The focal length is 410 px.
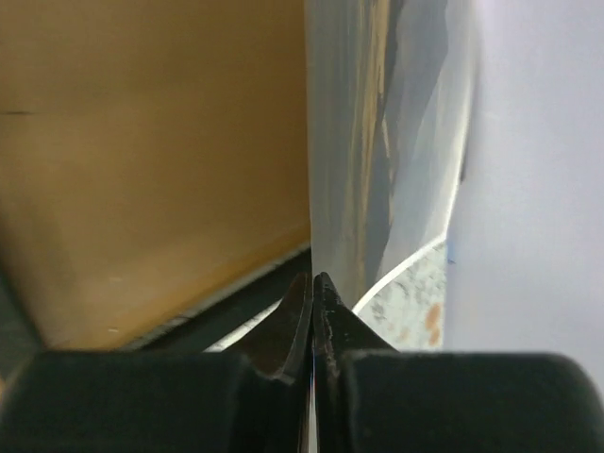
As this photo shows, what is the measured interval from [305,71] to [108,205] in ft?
0.519

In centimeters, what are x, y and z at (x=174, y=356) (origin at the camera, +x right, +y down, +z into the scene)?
(-1.1, 1.1, 3.4)

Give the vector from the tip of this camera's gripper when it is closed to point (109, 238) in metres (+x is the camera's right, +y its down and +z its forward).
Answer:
(-0.108, -0.014, 0.074)

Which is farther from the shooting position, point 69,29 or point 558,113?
point 558,113

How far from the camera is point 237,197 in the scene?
27.3cm

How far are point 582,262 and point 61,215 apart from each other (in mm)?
453

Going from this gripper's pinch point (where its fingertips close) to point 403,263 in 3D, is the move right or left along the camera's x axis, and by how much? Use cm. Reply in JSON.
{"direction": "right", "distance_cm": 10.9}

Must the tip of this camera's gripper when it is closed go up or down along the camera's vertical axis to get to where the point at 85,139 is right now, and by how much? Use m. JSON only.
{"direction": "up", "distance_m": 0.063}

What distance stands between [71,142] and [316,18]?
0.184 metres

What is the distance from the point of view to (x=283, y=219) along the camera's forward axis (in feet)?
1.002

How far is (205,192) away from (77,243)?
0.076m

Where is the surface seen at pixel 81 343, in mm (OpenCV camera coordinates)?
(-121, 65, 226)

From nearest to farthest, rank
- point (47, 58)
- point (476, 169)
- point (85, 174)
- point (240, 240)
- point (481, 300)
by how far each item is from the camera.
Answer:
1. point (47, 58)
2. point (85, 174)
3. point (240, 240)
4. point (476, 169)
5. point (481, 300)

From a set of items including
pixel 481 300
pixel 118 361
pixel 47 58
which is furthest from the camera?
pixel 481 300

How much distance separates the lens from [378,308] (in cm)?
43.8

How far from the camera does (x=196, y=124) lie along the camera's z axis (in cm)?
24.1

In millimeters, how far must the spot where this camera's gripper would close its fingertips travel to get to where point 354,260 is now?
240

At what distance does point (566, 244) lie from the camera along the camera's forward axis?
410 millimetres

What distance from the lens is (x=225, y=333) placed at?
0.888ft

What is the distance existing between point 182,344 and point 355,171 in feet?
0.657

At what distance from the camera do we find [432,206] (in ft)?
1.491

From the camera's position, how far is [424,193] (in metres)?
0.435

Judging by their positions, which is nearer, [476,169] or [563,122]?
[563,122]

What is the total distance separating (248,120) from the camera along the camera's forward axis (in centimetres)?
26.4

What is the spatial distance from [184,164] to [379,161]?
19.4 cm

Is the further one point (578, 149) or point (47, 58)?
point (578, 149)

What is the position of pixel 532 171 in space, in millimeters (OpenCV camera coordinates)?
(237, -57, 411)
